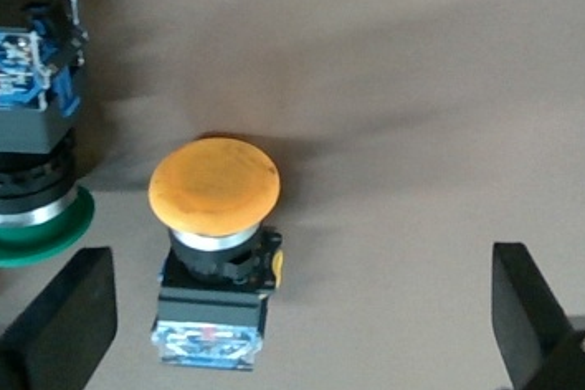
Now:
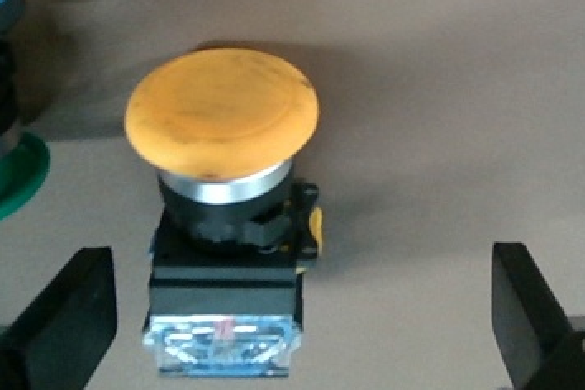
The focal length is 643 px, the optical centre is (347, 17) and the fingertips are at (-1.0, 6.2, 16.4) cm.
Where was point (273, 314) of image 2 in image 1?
[243, 326]
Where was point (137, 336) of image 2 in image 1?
[146, 333]
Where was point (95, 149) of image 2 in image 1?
[127, 198]
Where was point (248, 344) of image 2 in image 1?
[225, 345]
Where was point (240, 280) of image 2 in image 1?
[221, 301]
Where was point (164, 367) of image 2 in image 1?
[165, 357]
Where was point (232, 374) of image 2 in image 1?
[212, 365]
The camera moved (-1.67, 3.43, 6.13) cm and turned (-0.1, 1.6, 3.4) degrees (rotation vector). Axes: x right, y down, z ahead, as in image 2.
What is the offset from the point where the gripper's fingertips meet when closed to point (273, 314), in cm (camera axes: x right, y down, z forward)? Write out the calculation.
Same point in image 1: (243, 326)
Lens distortion: small
Corrected for the turn = (243, 326) rotated by (0.1, -1.6, -3.4) degrees = (243, 332)
Disparity in x = 243 − 273 = -30 px
Pixels from centre = 243 − 347 = -104 px
Depth = (focal length × move right − pixels from centre × move ahead) / disparity = (643 × (-1.67) − (-104) × 6.13) / (-30) = (-1073.81 − (-637.52)) / (-30) = -436.29 / (-30) = 14.5 cm
Right of the camera = (x − centre x) × depth / focal length = (273 − 347) × 14.5 / 643 = -1.7 cm
Down from the camera = (y − centre y) × depth / focal length = (314 − 17) × 14.5 / 643 = 6.7 cm
From the fingertips = (right, down, depth) − fingertips = (-1.7, 6.7, 14.5) − (-1.0, 6.2, 16.4) = (-0.7, 0.5, -1.9) cm
Would the fingertips close on that exact spot? yes
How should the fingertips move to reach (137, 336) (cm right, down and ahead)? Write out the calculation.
Same point in image 1: (146, 333)
Lens distortion: small
Corrected for the turn = (146, 333) rotated by (0.1, -1.6, -3.4) degrees = (146, 346)
Disparity in y = 346 − 336 = 10 px
Pixels from centre = 346 − 17 = 329 px
Depth = (focal length × move down − pixels from centre × move ahead) / disparity = (643 × 3.43 − 329 × 6.13) / 10 = (2205.49 − 2016.77) / 10 = 188.72 / 10 = 18.9 cm
Right of the camera = (x − centre x) × depth / focal length = (137 − 347) × 18.9 / 643 = -6.2 cm
Down from the camera = (y − centre y) × depth / focal length = (336 − 17) × 18.9 / 643 = 9.4 cm
From the fingertips = (right, down, depth) − fingertips = (-6.2, 9.4, 18.9) − (-1.0, 6.2, 16.4) = (-5.2, 3.2, 2.5) cm
Would the fingertips close on that exact spot? no
